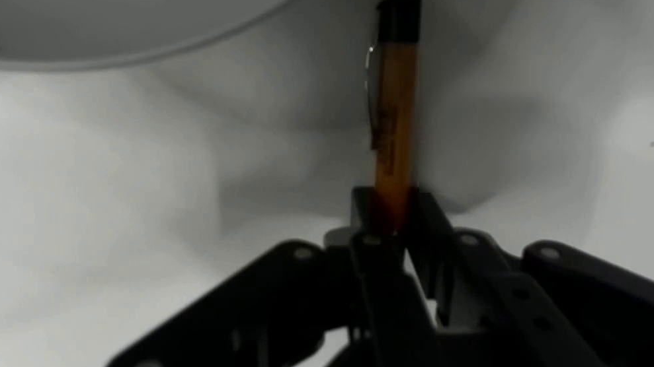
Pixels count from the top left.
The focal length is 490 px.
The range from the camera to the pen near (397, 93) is 15.0 cm.
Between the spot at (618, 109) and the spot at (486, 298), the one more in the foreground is the spot at (486, 298).
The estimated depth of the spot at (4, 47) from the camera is 9.5 cm.
